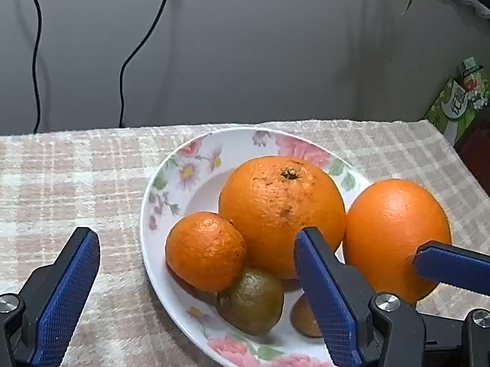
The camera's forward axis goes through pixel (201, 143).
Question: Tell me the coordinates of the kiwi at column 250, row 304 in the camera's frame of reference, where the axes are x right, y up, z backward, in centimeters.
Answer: (2.4, -7.6, -15.0)

